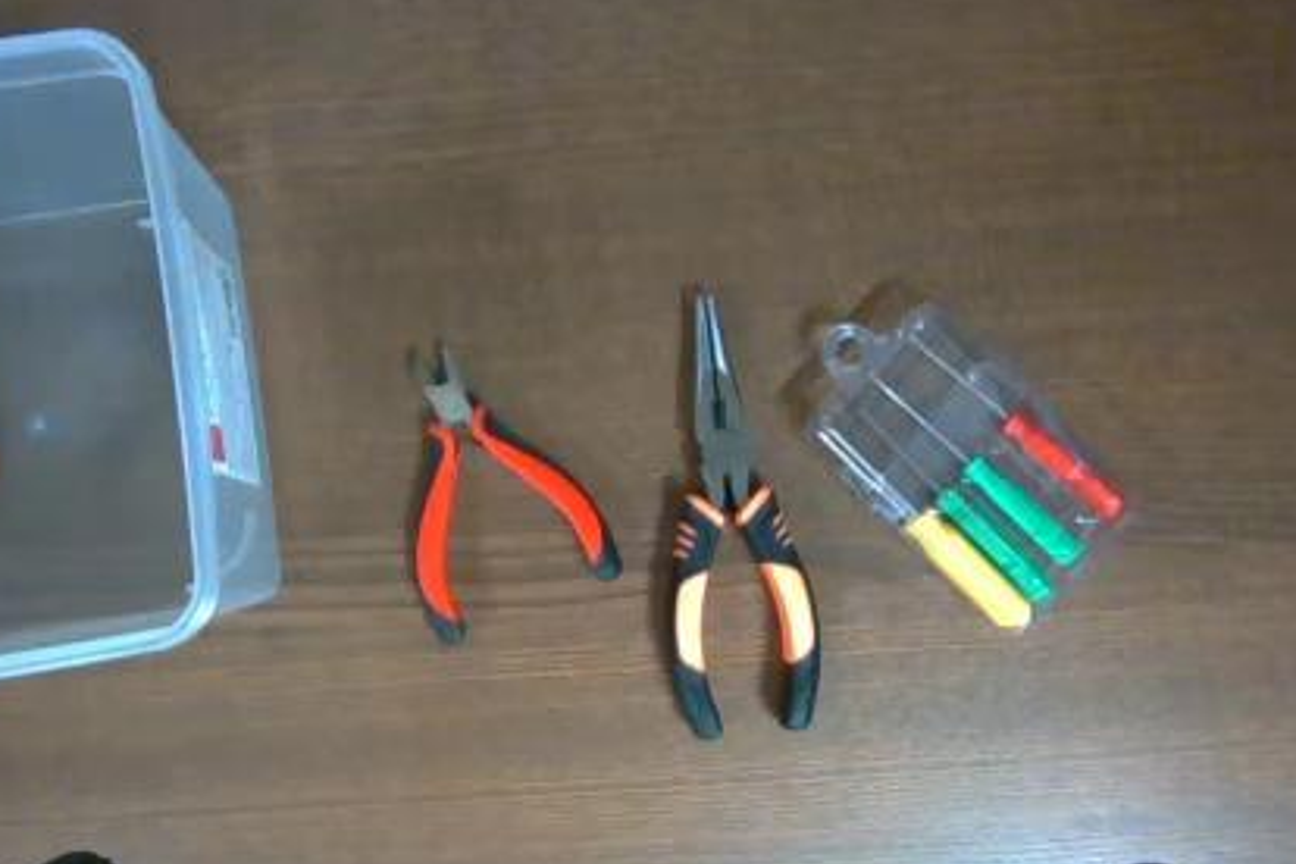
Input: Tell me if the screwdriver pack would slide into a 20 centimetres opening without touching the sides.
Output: Yep
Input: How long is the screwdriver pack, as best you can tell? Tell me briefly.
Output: The longest side of the screwdriver pack is approximately 13.7 centimetres.
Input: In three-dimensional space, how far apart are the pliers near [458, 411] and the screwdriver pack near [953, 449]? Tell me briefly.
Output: The Euclidean distance from the pliers near [458, 411] to the screwdriver pack near [953, 449] measures 19.1 centimetres.
